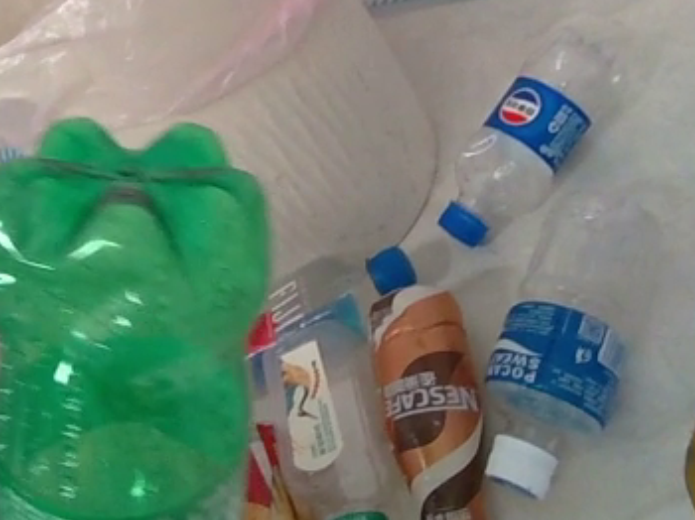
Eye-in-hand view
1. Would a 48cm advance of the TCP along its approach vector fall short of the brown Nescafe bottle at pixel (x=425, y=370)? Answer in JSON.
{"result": false}
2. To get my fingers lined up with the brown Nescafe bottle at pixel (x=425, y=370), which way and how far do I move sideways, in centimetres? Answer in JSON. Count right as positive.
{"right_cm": 7.3}
